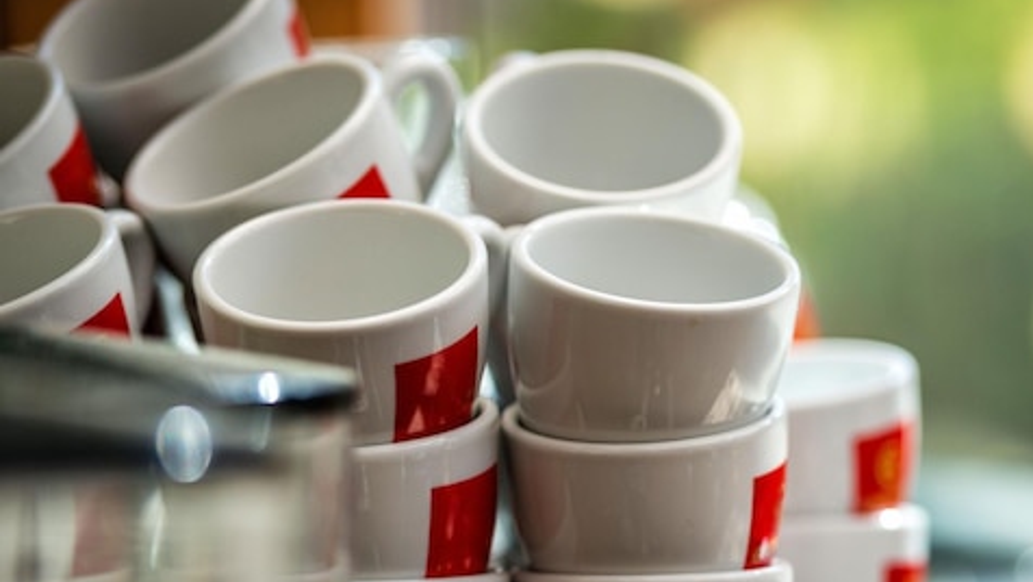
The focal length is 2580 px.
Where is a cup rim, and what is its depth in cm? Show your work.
Pixel: (339, 322)
Edge pixels: (194, 279), (485, 257)
Size in the image = sqrt((485 - 194)^2 + (279 - 257)^2) = 292 px
Physical size: about 6.2 cm
Distance = focal length * physical size / size in the image = 2580 * 6.2 / 292 = 54.8 cm
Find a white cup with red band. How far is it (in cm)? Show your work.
Pixel: (294, 148)
Edge pixels: (129, 200), (458, 92)
Size in the image = sqrt((458 - 129)^2 + (200 - 92)^2) = 346 px
Physical size: about 8.3 cm
Distance = focal length * physical size / size in the image = 2580 * 8.3 / 346 = 61.9 cm
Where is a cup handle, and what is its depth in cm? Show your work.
Pixel: (435, 105)
Edge pixels: (415, 46), (428, 192)
Size in the image = sqrt((428 - 415)^2 + (192 - 46)^2) = 147 px
Physical size: about 3.6 cm
Distance = focal length * physical size / size in the image = 2580 * 3.6 / 147 = 63.2 cm
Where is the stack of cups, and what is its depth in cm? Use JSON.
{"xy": [649, 457], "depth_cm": 55.4}
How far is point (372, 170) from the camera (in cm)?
59.4
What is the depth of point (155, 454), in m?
0.433
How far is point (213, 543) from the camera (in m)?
0.438
